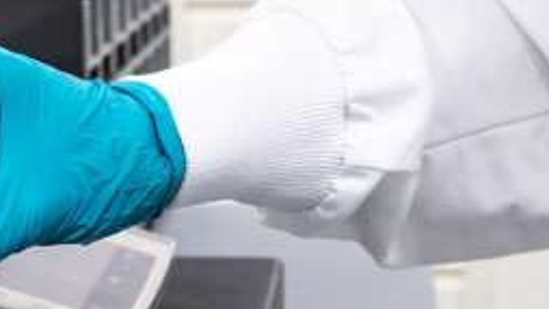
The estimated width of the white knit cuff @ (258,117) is 3.4 in.
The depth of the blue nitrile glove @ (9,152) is 41.4 in.
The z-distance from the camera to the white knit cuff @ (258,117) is 43.9 in.
